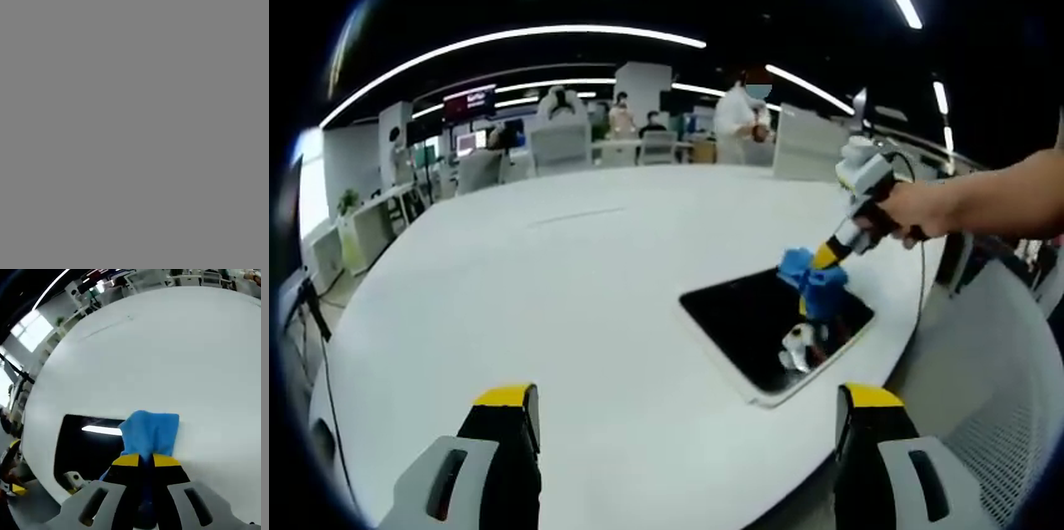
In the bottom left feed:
Prompt: Give me the range from the camera to the blue cloth @ [149, 432].
A. 0.11 metres
B. 0.20 metres
C. 0.06 metres
D. 0.03 metres
Response: A

Prompt: What's the range from the camera to pixel [88, 440]?
A. 0.04 metres
B. 0.06 metres
C. 0.17 metres
D. 0.10 metres
Response: C

Prompt: whats closer to the camera pixel [92, 369] or pixel [202, 427]
A. pixel [92, 369]
B. pixel [202, 427]
Response: B

Prompt: How much distance separates the camera from pixel [148, 446]?
A. 0.10 metres
B. 0.03 metres
C. 0.19 metres
D. 0.05 metres
Response: A

Prompt: How far off is pixel [215, 350] from whoever took this picture?
A. 0.08 metres
B. 0.15 metres
C. 0.56 metres
D. 0.29 metres
Response: B

Prompt: I'm trying to tell which is farther from the camera, pixel [204, 459] or pixel [204, 355].
A. pixel [204, 459]
B. pixel [204, 355]
Response: B

Prompt: What is the true 3D distance from the blue cloth @ [149, 432] to pixel [204, 459]?
A. 0.08 metres
B. 0.14 metres
Response: A

Prompt: Give the 3D distance separating pixel [204, 355] and pixel [88, 440].
A. 0.82 metres
B. 0.45 metres
C. 0.24 metres
Response: C

